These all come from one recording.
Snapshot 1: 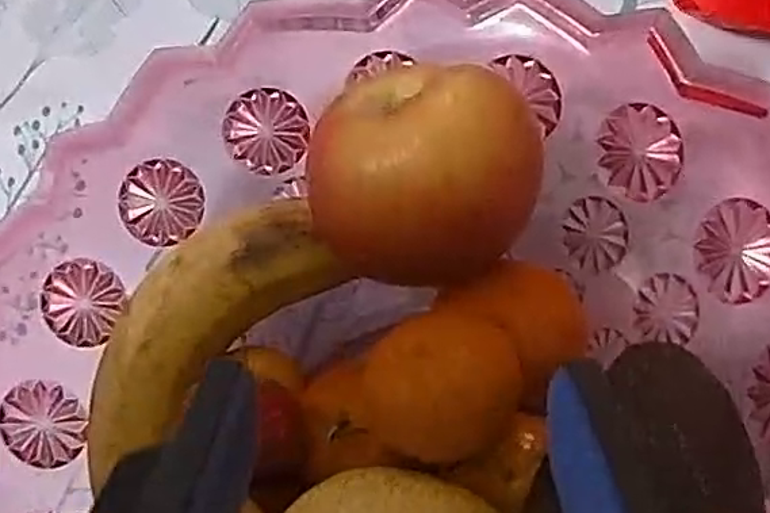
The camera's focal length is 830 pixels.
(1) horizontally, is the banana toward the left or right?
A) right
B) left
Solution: B
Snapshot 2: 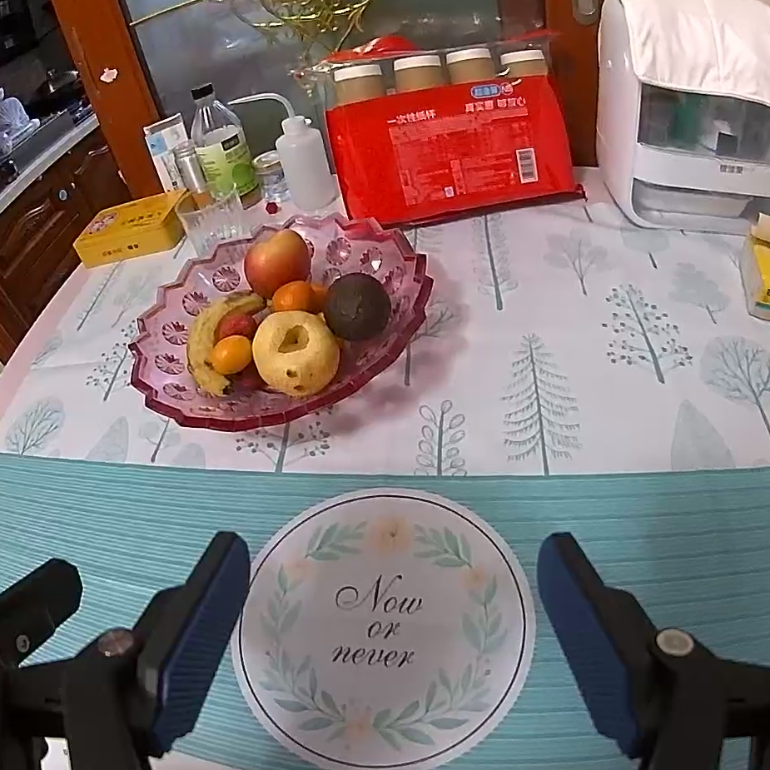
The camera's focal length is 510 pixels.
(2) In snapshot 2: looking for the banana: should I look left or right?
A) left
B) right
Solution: A
